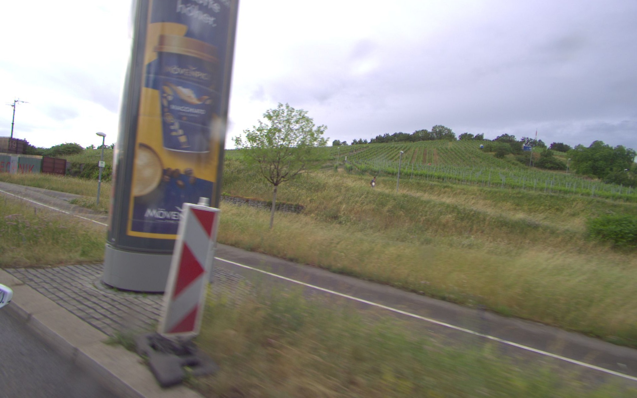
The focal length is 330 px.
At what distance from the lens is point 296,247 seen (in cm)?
1056

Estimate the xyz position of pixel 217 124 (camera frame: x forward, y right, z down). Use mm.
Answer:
(4545, -1419, -1116)

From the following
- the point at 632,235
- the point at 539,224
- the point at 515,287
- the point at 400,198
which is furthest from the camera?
the point at 400,198

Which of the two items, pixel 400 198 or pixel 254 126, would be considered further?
pixel 400 198

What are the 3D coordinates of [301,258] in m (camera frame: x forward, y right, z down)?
(10.06, -0.58, 1.50)

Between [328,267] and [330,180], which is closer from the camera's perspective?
[328,267]

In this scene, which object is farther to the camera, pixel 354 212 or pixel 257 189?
pixel 257 189

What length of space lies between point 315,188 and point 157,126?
77.9 ft

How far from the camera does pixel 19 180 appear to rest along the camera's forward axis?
31.3m

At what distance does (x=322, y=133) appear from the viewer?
13572mm

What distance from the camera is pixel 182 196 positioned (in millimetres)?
4222

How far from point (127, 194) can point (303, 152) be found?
8.44 meters

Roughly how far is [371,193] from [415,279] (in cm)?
1773

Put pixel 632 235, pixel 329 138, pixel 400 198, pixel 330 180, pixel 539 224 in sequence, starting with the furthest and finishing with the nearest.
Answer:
pixel 330 180
pixel 400 198
pixel 539 224
pixel 632 235
pixel 329 138

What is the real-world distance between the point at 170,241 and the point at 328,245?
27.9 feet

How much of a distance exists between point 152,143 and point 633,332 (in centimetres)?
894

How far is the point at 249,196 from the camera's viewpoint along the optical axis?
2823 cm

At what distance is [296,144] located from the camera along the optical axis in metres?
13.7

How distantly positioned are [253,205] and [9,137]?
44.1 metres

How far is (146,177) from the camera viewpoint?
410 cm

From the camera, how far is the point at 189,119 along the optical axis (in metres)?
4.19

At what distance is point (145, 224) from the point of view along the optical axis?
411 centimetres

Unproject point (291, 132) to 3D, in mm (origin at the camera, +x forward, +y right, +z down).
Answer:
(13297, -1150, -2933)
